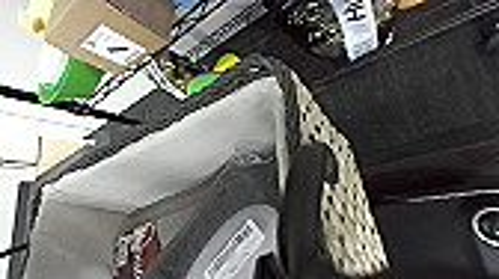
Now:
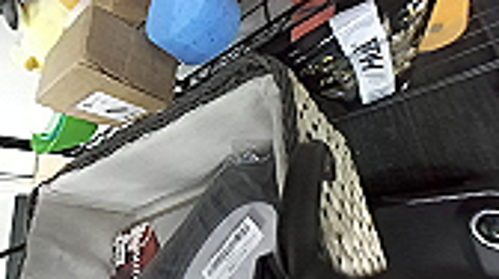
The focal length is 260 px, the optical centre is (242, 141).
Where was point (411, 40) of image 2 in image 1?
out of view
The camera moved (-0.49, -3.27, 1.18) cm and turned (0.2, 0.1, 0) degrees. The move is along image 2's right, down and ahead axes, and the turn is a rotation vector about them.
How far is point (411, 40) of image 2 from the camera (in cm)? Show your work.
Same point in image 1: out of view, so can't triangulate
Depth ≈ 39.9 cm
